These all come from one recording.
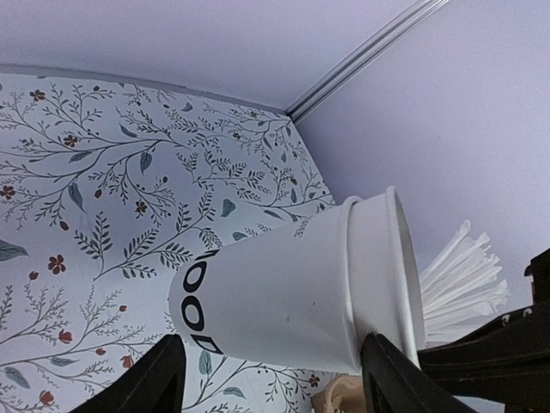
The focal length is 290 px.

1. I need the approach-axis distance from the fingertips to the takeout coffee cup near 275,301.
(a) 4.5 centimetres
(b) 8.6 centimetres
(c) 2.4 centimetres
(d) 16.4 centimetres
(c)
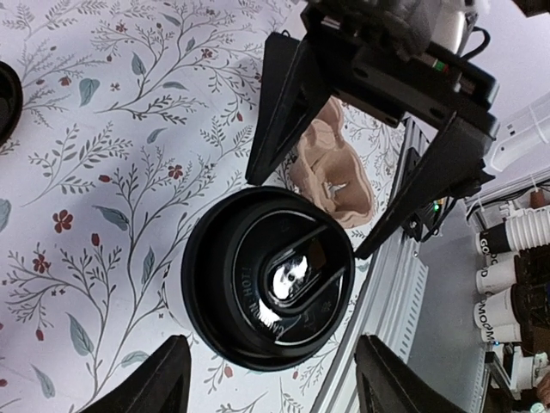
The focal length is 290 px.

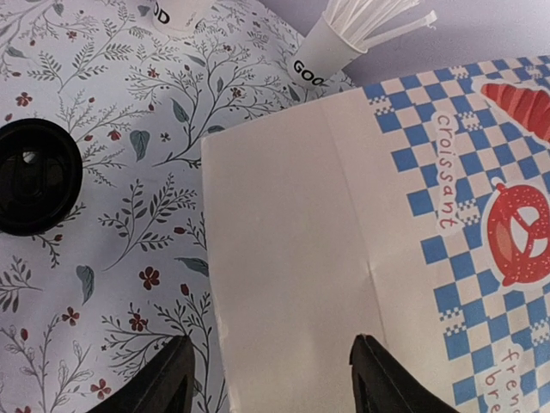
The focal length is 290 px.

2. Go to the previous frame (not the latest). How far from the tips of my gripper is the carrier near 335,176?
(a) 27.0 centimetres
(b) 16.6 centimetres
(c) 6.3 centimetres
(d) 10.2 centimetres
(a)
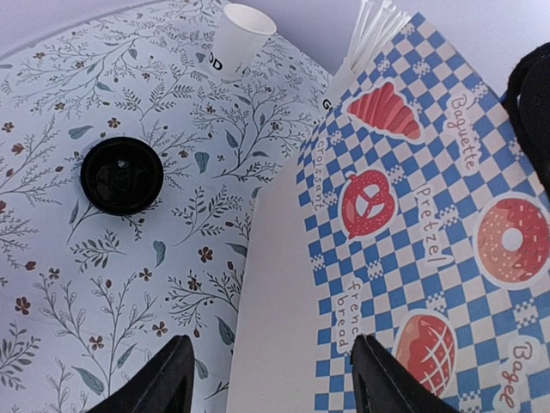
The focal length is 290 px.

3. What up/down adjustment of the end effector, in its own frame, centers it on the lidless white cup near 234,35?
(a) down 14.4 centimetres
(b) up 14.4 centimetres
(b)
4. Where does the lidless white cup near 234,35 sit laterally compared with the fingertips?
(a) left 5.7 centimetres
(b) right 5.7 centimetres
(a)
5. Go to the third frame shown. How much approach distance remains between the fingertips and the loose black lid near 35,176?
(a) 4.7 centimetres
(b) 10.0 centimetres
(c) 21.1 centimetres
(b)
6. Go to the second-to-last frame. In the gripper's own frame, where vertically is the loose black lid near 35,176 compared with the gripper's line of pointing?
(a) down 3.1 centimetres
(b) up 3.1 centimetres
(b)
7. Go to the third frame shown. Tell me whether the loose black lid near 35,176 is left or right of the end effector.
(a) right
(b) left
(b)
